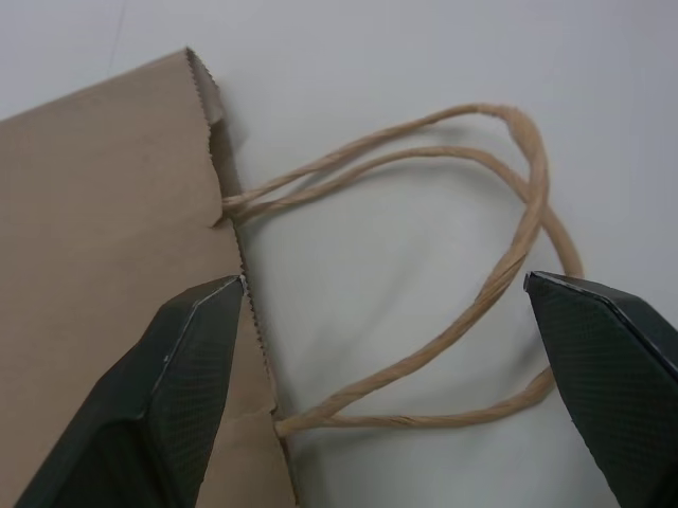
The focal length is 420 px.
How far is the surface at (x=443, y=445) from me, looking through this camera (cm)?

10.0 cm

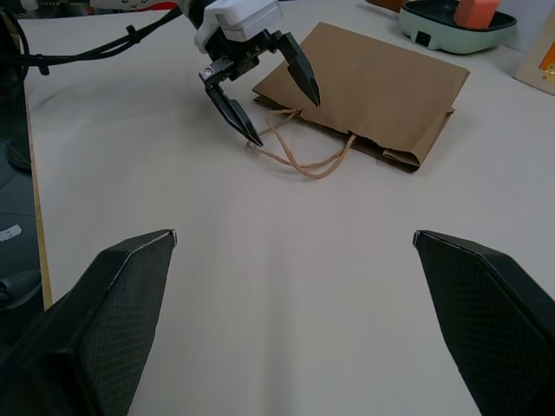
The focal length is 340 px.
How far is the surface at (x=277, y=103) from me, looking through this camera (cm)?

38.4 cm

